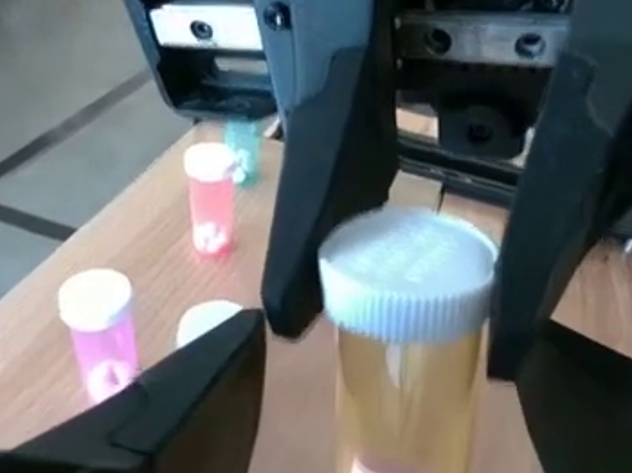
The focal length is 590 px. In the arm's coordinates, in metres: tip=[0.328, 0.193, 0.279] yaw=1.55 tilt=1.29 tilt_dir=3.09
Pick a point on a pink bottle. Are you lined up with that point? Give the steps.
Pink bottle: at (94, 297)
Spot straight below the gripper: (401, 340)
Gap right in the picture ≈ -0.100 m
Gap up in the picture ≈ 0.091 m
Picture right, in the arm's axes = (cos(yaw), sin(yaw)) = (cos(1.55), sin(1.55)) = (0.021, 1.000)
Picture up, in the arm's axes = (-sin(yaw), cos(yaw)) = (-1.000, 0.021)
Move = gap right × picture right + gap up × picture up = -0.100 × (0.021, 1.000) + 0.091 × (-1.000, 0.021) = (-0.093, -0.098) m
Goal = tip + move = (0.328, 0.193) + (-0.093, -0.098) = (0.235, 0.095) m
Distance to move = √((-0.093)² + (-0.098)²) = 0.135 m
Lined up (within 0.02 m)? 0.135 ≥ 0.02, so no
